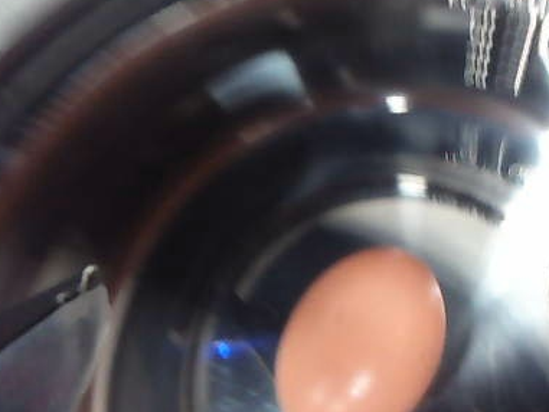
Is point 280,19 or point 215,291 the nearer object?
point 280,19

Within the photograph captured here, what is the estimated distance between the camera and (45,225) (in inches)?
7.11

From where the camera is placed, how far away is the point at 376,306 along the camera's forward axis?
0.172m

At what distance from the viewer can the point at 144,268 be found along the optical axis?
215 millimetres

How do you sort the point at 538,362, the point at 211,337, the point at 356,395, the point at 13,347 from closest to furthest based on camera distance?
the point at 13,347 < the point at 356,395 < the point at 538,362 < the point at 211,337

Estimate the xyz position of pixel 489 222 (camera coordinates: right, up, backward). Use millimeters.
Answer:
(78, -6, -232)

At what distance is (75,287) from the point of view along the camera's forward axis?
12.1cm

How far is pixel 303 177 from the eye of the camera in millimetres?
237

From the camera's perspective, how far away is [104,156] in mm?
190

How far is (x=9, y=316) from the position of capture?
4.33 inches

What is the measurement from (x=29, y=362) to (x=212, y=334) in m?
0.136

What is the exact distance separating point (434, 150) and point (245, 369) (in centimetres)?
10.2

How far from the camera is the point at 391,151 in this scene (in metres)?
0.232

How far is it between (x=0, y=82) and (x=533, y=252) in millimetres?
176

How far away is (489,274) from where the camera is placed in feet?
0.752

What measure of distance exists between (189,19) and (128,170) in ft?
0.164

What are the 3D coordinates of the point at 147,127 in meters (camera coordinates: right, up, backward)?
(-0.037, 0.023, -0.196)

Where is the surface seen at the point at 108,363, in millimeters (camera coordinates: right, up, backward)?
(-49, -47, -206)

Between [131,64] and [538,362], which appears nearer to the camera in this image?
[131,64]

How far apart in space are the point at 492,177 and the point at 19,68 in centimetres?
15.2

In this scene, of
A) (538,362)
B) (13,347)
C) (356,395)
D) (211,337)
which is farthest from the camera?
(211,337)

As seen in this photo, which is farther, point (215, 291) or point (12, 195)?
point (215, 291)

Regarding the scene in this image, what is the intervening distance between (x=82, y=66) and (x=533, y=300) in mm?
164
